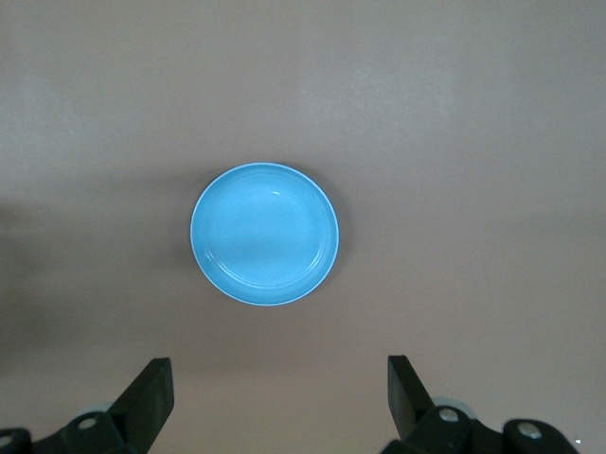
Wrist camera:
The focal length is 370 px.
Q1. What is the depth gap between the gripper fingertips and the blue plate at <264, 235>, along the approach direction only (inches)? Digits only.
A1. 13.6

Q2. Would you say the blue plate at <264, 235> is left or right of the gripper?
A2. left

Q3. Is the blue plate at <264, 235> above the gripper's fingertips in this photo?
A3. yes

